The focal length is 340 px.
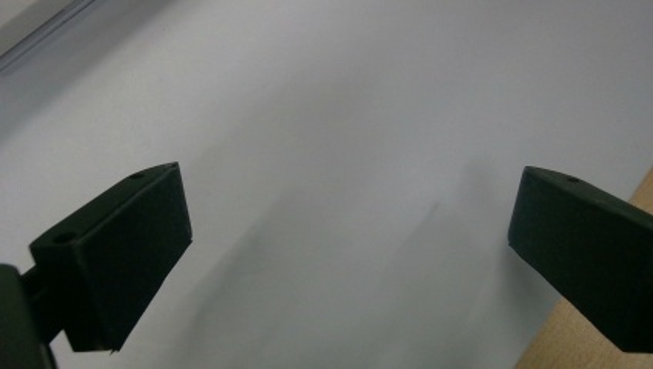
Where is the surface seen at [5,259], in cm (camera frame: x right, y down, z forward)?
(-12.4, 2.9, 12.8)

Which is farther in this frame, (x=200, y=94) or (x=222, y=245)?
(x=200, y=94)

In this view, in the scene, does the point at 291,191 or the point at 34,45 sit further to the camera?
the point at 34,45

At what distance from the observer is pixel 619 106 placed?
0.400 feet

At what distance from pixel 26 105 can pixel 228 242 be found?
128 mm

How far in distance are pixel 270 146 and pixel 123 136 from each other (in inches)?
2.61

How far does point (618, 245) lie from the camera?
6.1 centimetres

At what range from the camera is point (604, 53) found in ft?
0.429

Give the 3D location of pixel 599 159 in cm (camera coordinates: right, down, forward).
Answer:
(9.5, -0.9, 11.6)

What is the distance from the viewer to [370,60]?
0.143 metres

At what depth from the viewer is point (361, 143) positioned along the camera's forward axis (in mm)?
129

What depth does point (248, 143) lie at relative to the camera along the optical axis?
13.5 cm

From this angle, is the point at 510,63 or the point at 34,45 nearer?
the point at 510,63

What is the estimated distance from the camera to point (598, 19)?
0.449 ft

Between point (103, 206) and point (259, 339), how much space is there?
6.4 centimetres

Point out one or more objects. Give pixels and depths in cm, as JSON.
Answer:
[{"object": "table", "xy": [347, 93], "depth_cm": 13.8}]

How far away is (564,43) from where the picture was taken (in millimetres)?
135

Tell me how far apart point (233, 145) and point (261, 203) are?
2.9 centimetres
